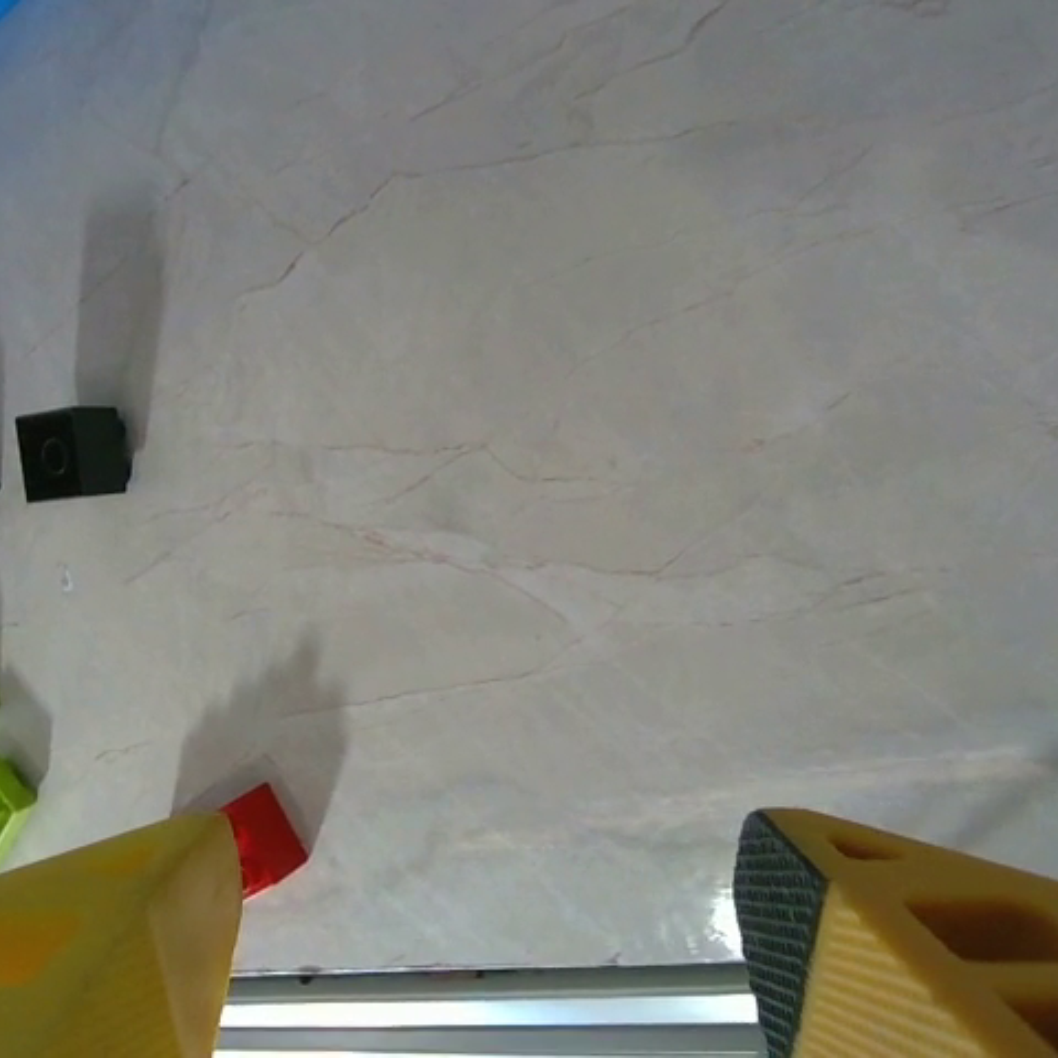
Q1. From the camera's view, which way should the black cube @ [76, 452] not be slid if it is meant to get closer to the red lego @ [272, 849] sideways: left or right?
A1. left

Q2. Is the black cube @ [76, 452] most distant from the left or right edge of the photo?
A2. right

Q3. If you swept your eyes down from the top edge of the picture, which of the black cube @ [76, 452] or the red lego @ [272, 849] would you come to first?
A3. the black cube

